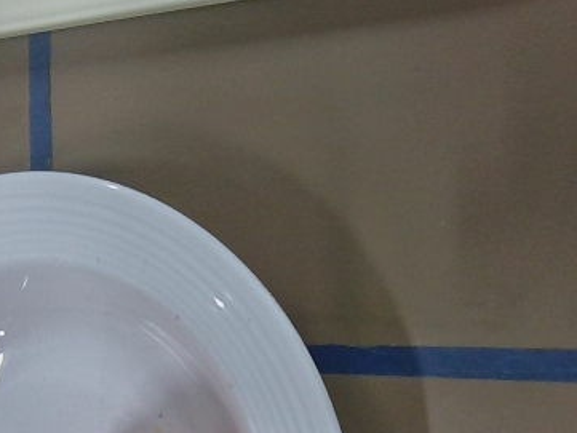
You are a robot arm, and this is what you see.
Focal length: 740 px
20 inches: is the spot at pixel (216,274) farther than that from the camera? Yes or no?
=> No
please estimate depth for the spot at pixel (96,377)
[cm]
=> Around 26.2 centimeters
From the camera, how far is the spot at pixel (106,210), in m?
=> Around 0.237 meters
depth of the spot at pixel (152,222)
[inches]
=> Around 9.1 inches
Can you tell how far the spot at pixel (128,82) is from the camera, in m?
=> Around 0.273 meters
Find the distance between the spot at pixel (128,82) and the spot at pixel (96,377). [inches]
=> Around 4.2 inches
